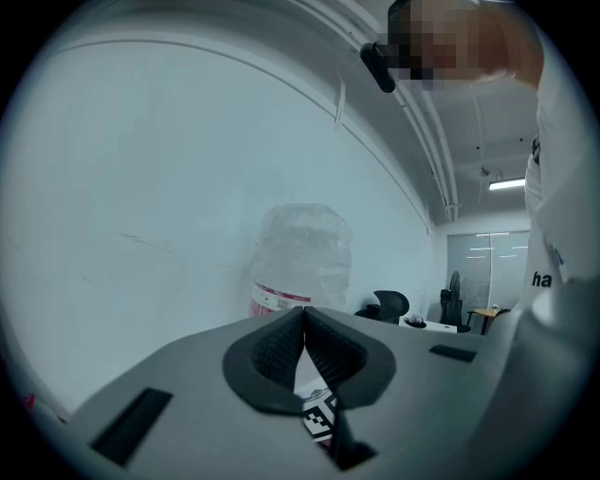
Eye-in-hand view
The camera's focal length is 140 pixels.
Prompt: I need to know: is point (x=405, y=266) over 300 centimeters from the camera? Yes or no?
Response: No

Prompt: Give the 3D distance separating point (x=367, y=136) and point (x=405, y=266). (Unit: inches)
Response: 49.1 inches

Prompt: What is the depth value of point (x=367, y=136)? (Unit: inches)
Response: 37.2 inches from the camera.

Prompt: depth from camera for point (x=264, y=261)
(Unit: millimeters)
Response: Depth: 278 millimeters.

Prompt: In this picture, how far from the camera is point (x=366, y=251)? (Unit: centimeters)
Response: Approximately 79.8 centimeters.

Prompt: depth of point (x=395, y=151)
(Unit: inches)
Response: About 52.0 inches from the camera.

